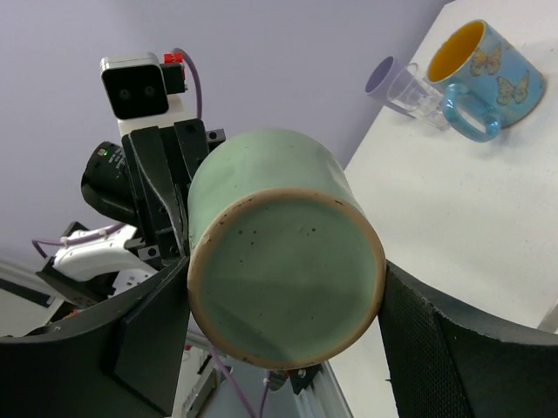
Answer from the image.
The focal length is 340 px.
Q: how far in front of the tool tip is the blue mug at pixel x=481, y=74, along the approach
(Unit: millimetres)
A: 286 millimetres.
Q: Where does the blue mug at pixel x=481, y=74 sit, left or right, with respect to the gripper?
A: Right.
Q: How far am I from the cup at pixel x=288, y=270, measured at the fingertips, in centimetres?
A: 3.3 centimetres.
